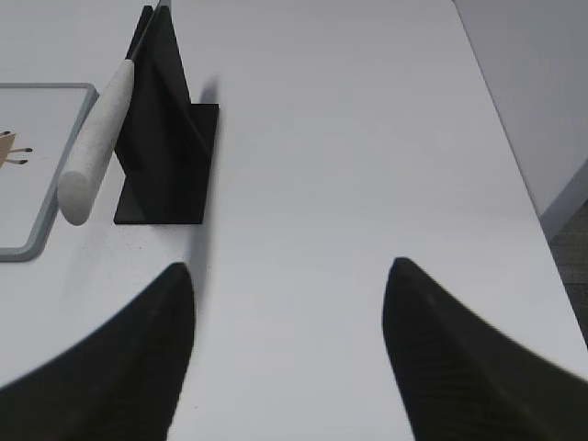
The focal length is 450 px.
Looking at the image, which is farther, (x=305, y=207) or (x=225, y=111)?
(x=225, y=111)

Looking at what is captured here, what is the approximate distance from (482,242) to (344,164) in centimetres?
14.2

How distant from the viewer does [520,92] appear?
44.6 cm

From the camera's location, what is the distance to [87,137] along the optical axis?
0.261m

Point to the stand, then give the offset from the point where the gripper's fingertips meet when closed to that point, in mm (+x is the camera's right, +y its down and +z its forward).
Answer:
(165, 138), offset (-109, -81, 264)

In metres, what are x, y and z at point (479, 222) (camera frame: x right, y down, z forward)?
(0.162, 0.017, 0.401)

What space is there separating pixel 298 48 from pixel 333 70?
59 mm

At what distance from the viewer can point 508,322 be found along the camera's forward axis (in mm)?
349

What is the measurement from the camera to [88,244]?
1.271ft

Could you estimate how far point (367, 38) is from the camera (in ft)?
1.840

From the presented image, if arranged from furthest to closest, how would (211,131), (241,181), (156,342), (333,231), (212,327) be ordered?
(211,131)
(241,181)
(333,231)
(212,327)
(156,342)

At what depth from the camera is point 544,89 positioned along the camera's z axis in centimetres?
40.7

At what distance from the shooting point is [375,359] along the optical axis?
0.331 metres

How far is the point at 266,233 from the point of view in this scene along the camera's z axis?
0.394 metres

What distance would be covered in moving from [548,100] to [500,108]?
82 mm

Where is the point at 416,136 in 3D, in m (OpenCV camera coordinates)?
(0.124, -0.069, 0.463)

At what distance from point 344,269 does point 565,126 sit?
220 millimetres

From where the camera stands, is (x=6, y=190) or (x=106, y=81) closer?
(x=6, y=190)
